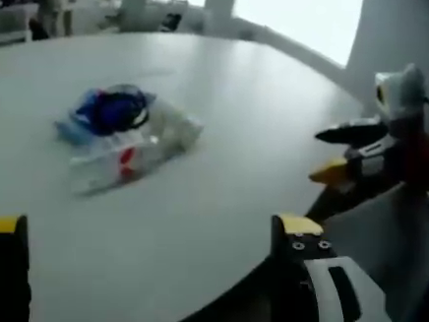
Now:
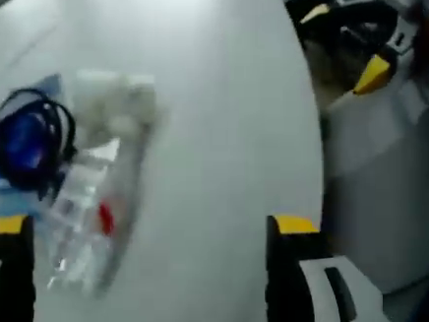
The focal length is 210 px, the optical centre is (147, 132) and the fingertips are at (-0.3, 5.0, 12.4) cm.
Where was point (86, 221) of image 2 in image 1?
[112, 155]
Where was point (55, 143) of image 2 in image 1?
[130, 120]
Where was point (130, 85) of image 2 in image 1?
[186, 118]
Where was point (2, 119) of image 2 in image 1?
[110, 93]
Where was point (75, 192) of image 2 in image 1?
[114, 142]
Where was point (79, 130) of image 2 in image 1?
[146, 124]
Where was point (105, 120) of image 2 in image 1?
[163, 128]
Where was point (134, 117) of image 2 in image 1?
[176, 134]
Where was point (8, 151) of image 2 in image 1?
[103, 108]
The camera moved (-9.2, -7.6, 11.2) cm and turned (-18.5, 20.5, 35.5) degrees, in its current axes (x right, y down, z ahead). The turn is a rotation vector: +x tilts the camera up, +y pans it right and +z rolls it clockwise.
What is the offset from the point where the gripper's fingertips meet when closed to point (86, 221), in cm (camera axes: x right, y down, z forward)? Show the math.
In image 1: (112, 155)
Lens distortion: too large to triangulate
Depth by eye ≈ 14.0 cm
Right of the camera ≈ -4.5 cm
Down from the camera ≈ 6.5 cm
Offset = (right, down, depth) - fingertips = (-4.5, 6.5, 14.0) - (-0.3, 5.0, 12.4) = (-4.2, 1.5, 1.6) cm
Between the fingers? no
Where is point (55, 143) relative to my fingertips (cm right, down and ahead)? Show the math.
In image 1: (130, 120)
Lens distortion: small
Corrected for the turn = (130, 120) rotated by (18.5, -20.5, -35.5) degrees = (22, 88)
Parallax in y = 88 - 143 = -55 px
Pixels from centre = 88 - 132 = -44 px
Depth = (focal length · move down - pixels from centre · move ahead) / parallax = (210 · (-7.6) - (-44) · 11.2) / (-55) = (-1596 - (-492.8)) / (-55) = -1103.2 / (-55) = 20.1 cm
Right of the camera ≈ -9.5 cm
Down from the camera ≈ 1.1 cm
Offset = (right, down, depth) - fingertips = (-9.5, 1.1, 20.1) - (-0.3, 5.0, 12.4) = (-9.2, -3.9, 7.7) cm
Between the fingers? no
